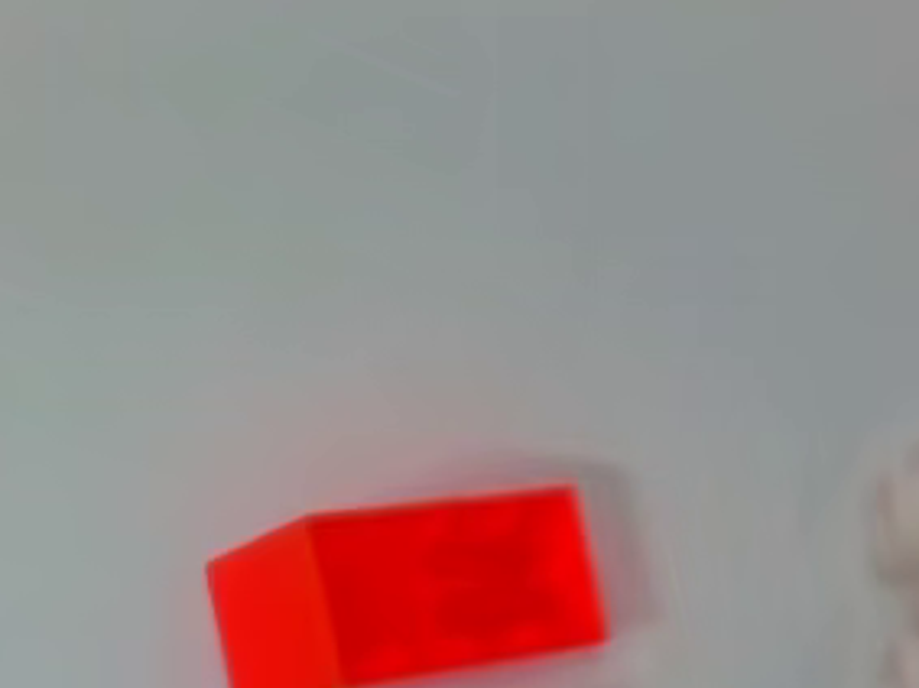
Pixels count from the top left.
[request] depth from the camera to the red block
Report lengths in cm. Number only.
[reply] 17.7
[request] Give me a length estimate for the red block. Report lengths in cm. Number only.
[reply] 3.6
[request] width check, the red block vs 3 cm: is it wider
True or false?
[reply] False.
